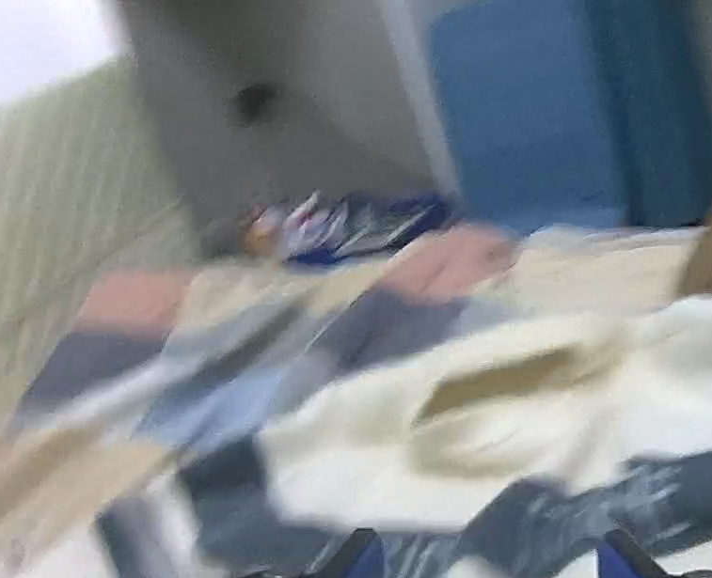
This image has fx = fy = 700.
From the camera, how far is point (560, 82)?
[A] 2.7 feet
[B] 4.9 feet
B

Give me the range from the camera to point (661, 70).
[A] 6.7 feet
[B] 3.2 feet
A

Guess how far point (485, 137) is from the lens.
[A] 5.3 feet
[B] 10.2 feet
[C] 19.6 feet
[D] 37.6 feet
A

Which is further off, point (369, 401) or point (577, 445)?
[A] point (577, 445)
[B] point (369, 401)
B

